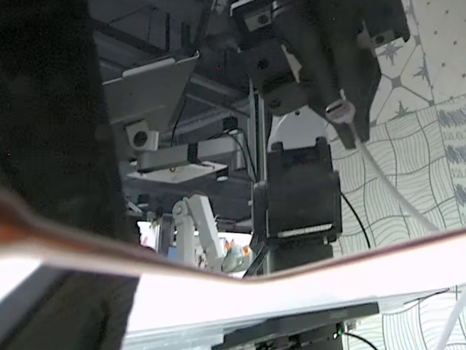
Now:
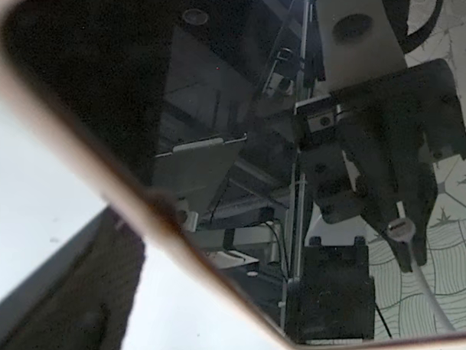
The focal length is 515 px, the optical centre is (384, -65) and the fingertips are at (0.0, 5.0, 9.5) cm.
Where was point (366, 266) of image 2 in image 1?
[330, 162]
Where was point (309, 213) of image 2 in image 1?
[269, 119]
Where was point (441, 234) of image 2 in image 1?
[400, 125]
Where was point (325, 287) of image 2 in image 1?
[291, 186]
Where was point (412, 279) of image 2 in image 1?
[368, 163]
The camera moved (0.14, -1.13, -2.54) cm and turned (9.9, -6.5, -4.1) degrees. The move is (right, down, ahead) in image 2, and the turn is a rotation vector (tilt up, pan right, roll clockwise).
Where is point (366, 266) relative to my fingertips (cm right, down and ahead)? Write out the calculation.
Match in image 1: (330, 162)
Lens distortion: small, but non-square pixels can throw off triangulation
Estimated depth ≈ 10.2 cm
Right of the camera ≈ -0.4 cm
Down from the camera ≈ 6.2 cm
From the fingertips = (right, down, depth) − fingertips = (-0.4, 6.2, 10.2) − (0.0, 5.0, 9.5) = (-0.4, 1.2, 0.7) cm
Is that point where the fingertips would close? maybe
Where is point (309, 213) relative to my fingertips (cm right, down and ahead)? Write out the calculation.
Match in image 1: (269, 119)
Lens distortion: small
With the camera's turn undone = (269, 119) rotated by (-9.9, 6.5, 4.1) degrees = (306, 214)
Disparity in x = 306 − 309 = -3 px, too small to triangulate
Estimated depth ≈ 8.7 cm
Right of the camera ≈ -1.3 cm
Down from the camera ≈ 4.4 cm
From the fingertips = (right, down, depth) − fingertips = (-1.3, 4.4, 8.7) − (0.0, 5.0, 9.5) = (-1.3, -0.6, -0.8) cm
Is that point where the fingertips would close? maybe
